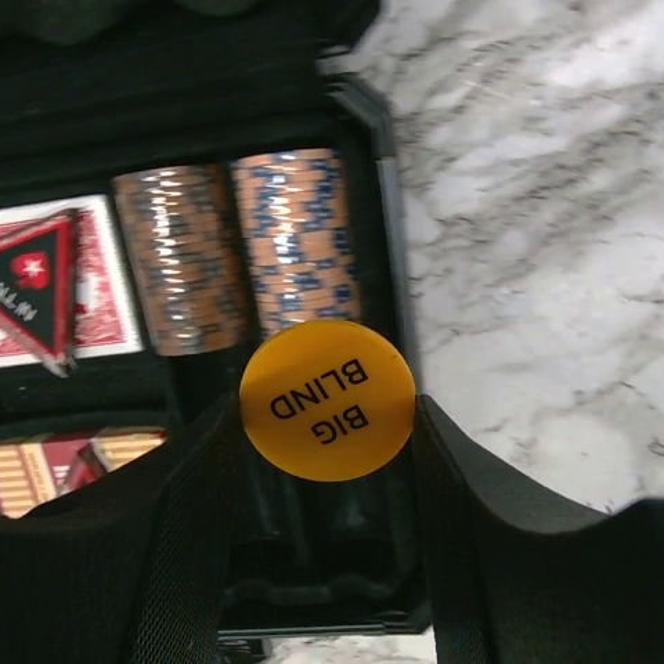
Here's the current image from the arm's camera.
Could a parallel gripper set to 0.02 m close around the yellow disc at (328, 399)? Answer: no
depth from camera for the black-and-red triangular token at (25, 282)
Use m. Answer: about 0.216 m
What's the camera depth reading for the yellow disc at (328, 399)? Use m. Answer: about 0.145 m
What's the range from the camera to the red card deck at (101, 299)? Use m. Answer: about 0.222 m
